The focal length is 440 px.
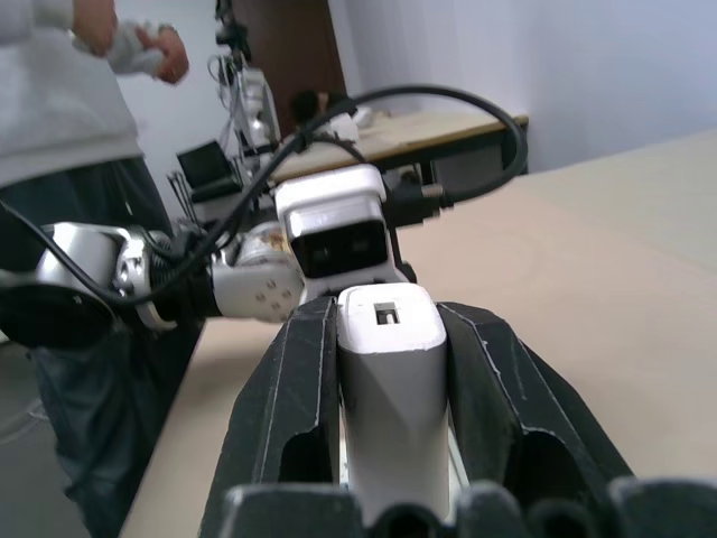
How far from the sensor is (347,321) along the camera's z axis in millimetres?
91

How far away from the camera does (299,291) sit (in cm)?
28.4

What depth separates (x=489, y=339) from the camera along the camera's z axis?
0.073m

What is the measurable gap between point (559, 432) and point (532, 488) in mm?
10

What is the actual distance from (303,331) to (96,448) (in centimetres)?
106.9

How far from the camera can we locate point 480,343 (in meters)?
0.073

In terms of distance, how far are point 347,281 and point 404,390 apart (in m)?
0.145

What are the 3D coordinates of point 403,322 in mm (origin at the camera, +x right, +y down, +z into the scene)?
(10, 11, 89)

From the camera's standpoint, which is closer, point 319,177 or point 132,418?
point 319,177

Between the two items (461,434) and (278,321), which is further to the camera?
(278,321)

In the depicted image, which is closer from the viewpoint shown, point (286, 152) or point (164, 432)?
point (286, 152)

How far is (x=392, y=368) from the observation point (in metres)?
0.082

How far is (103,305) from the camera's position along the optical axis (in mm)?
277

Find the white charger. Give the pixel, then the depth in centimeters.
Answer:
(389,370), 8.2 centimeters

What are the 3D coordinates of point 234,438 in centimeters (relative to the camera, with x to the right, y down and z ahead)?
(-1.6, 2.3, 6.0)

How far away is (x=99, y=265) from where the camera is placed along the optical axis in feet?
0.940

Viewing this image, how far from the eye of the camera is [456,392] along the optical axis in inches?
3.22

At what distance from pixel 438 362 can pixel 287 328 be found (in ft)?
0.096
